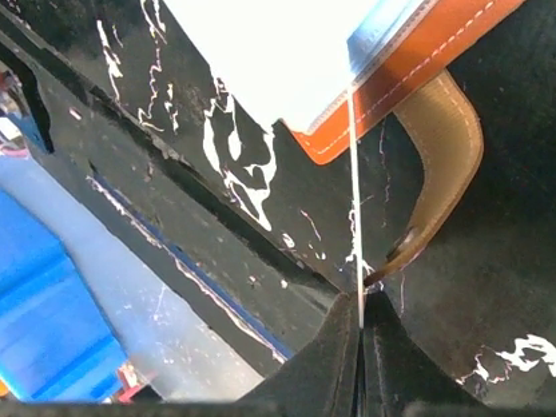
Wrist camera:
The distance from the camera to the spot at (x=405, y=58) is 12.2 centimeters.
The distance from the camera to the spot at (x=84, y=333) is 66.8 centimeters.
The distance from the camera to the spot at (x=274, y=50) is 14.8 centimeters.
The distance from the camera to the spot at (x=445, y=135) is 13.3 centimeters.
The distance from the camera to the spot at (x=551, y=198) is 12.2 centimeters.
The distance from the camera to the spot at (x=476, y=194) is 14.0 centimeters.
